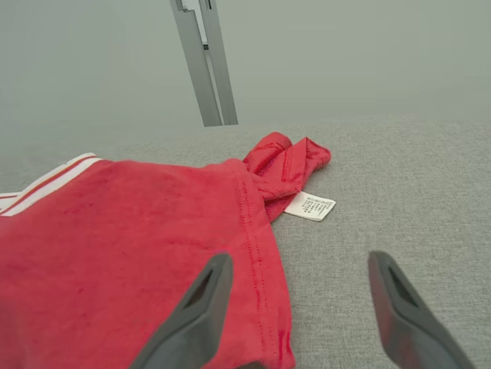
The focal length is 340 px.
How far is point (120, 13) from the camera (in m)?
0.611
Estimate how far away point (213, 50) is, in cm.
64.5
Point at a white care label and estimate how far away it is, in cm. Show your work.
Pixel: (310, 207)
Opposite edges: (291, 201), (328, 211)
Size in pixels = √((328 - 291)² + (211 - 201)²) = 38 px
Actual size ≈ 3.0 cm
Depth = focal length · actual size / size in pixels = 340 · 3.0 / 38 = 26.8 cm
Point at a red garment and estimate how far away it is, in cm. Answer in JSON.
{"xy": [25, 282], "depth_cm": 16.9}
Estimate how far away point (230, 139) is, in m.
0.376
